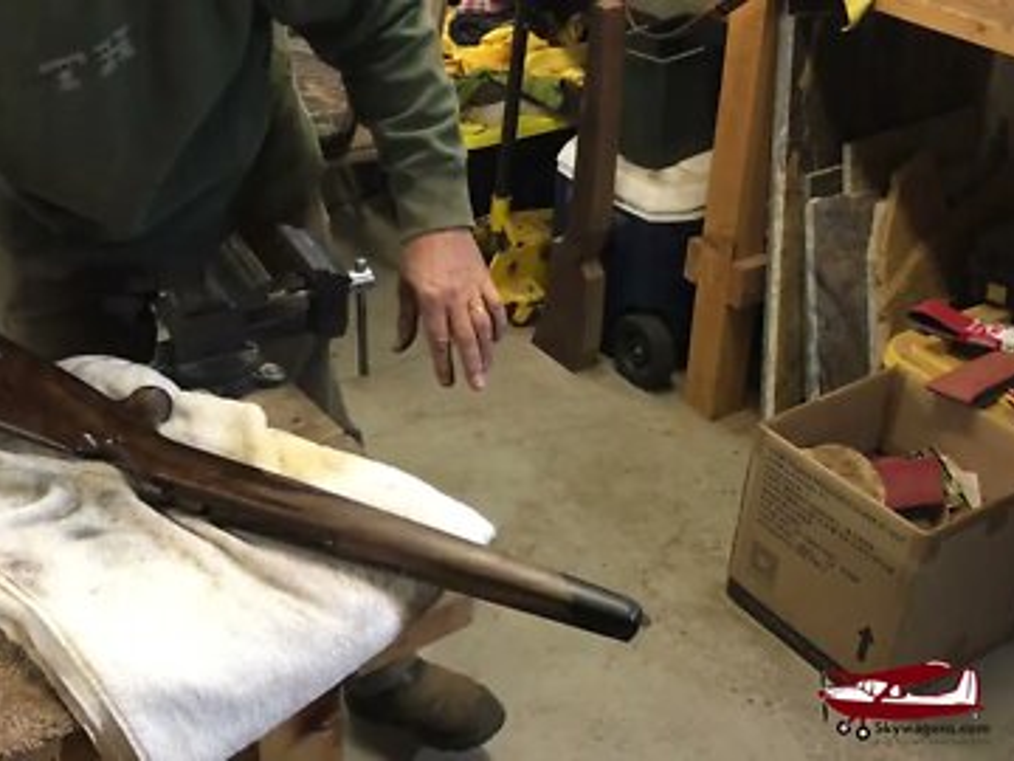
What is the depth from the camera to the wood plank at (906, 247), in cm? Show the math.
Edge pixels: (930, 152), (873, 367)
True size parallel to the image plane ≈ 32.9 cm
Size in pixels = √((930 - 873)² + (367 - 152)²) = 222 px
Focal length ≈ 1370 px
Depth = focal length · true size / size in pixels = 1370 · 32.9 / 222 = 203.0 cm
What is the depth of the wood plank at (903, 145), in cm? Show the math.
Edge pixels: (841, 176), (981, 131)
True size parallel to the image plane ≈ 22.2 cm
Size in pixels = √((981 - 841)² + (176 - 131)²) = 147 px
Depth = focal length · true size / size in pixels = 1370 · 22.2 / 147 = 206.9 cm
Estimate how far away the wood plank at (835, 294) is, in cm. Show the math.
Edge pixels: (841, 193), (837, 388)
True size parallel to the image plane ≈ 29.1 cm
Size in pixels = √((841 - 837)² + (388 - 193)²) = 195 px
Depth = focal length · true size / size in pixels = 1370 · 29.1 / 195 = 204.4 cm
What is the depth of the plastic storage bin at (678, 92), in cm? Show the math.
Edge pixels: (674, 18), (665, 167)
True size parallel to the image plane ≈ 23.7 cm
Size in pixels = √((674 - 665)² + (167 - 18)²) = 149 px
Depth = focal length · true size / size in pixels = 1370 · 23.7 / 149 = 217.9 cm
